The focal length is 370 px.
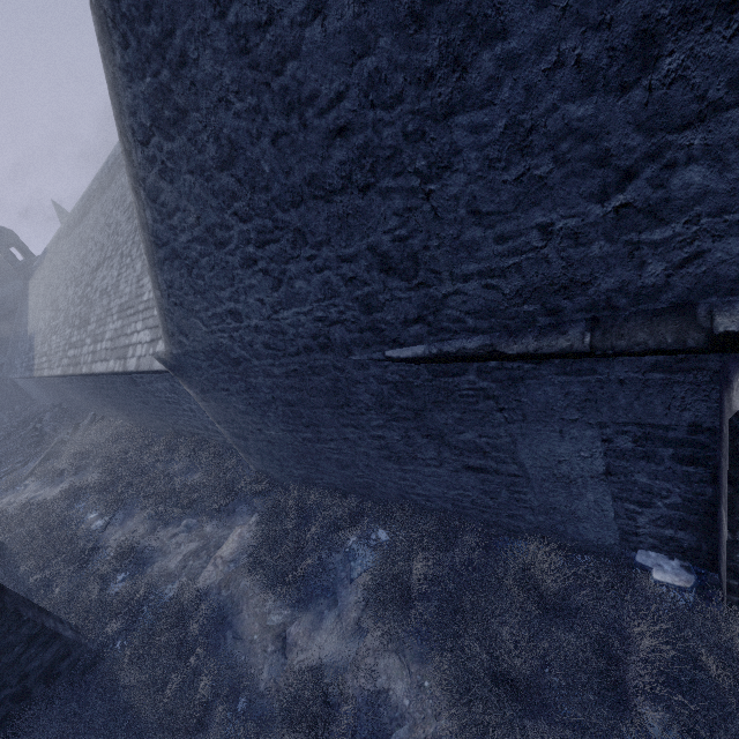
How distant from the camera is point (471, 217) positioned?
2.35 metres

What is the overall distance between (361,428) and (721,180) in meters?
3.69

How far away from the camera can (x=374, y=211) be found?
104 inches

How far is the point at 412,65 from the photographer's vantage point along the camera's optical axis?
2012mm

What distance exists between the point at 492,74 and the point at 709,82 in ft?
3.00

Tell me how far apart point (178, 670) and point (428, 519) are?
11.9 feet

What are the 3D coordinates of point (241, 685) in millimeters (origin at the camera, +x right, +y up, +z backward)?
(-1481, -3666, -4289)

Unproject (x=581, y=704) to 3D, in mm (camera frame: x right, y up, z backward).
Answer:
(1714, -2713, -2988)

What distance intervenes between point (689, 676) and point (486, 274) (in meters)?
3.39

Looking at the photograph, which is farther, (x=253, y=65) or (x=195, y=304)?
(x=195, y=304)

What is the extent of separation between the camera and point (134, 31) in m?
2.70

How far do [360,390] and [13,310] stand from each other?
4215 centimetres

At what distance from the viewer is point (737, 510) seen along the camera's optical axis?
2.40 meters

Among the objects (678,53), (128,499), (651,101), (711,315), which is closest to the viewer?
(678,53)

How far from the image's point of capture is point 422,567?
4.57 metres

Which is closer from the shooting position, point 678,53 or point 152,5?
point 678,53

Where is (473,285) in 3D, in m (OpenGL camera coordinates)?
(0.75, 0.60, -2.64)

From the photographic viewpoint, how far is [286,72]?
2354mm

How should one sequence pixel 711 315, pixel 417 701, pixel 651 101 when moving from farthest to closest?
1. pixel 417 701
2. pixel 711 315
3. pixel 651 101

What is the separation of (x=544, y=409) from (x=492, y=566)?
2.09m

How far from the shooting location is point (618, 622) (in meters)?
3.21

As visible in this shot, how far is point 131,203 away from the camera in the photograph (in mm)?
11531
